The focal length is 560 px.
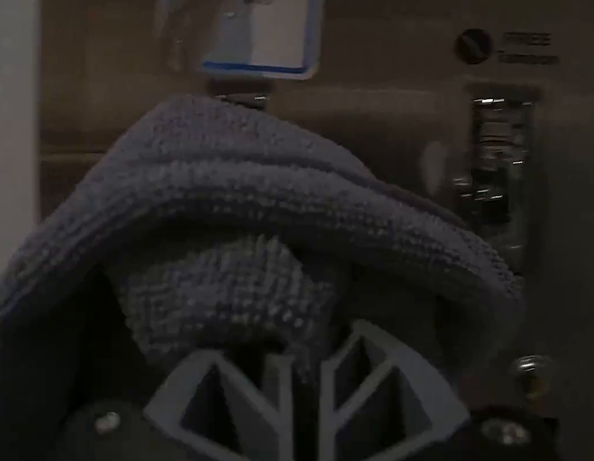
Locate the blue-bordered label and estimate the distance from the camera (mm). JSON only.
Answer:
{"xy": [263, 17], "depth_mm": 259}

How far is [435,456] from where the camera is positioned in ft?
0.243

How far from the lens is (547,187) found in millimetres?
242

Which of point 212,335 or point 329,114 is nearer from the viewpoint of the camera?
point 212,335

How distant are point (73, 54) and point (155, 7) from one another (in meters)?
0.055

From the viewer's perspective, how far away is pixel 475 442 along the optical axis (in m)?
0.076

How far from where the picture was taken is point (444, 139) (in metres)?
0.249

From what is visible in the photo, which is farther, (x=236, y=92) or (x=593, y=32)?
(x=236, y=92)

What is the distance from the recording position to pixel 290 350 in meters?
0.101

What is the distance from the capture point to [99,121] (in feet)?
0.963

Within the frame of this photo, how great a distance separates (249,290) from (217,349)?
1.2 centimetres

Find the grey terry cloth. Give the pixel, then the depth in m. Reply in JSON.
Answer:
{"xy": [217, 199], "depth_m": 0.100}

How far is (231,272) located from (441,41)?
0.184m

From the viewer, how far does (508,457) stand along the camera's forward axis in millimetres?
73

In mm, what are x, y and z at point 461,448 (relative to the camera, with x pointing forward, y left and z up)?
(75, -22, -29)

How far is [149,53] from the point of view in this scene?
0.278m

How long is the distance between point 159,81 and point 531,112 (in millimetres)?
182

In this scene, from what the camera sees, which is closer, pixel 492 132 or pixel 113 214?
pixel 113 214

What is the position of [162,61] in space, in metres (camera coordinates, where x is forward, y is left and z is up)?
(0.277, 0.069, 0.086)
